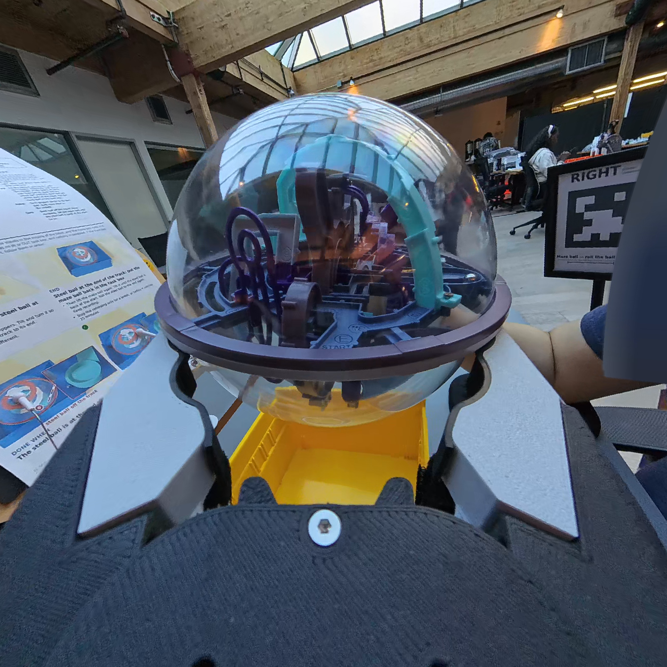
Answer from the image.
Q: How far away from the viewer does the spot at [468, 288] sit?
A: 10.1 centimeters
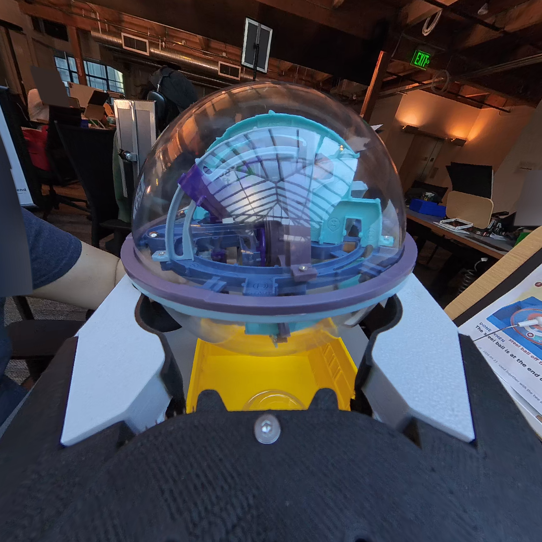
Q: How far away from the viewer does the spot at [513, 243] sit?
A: 166.1 centimeters
